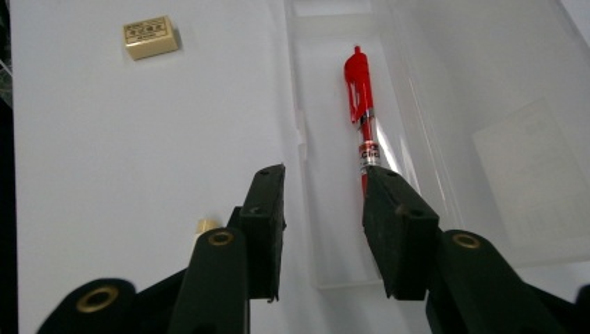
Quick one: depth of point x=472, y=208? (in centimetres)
17.1 centimetres
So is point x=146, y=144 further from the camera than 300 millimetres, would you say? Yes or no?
no
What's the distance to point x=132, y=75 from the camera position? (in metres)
0.207 metres
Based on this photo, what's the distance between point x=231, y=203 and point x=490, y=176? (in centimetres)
13.1 centimetres
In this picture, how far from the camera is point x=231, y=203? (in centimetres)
17.2 centimetres
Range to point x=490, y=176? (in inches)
5.4 inches
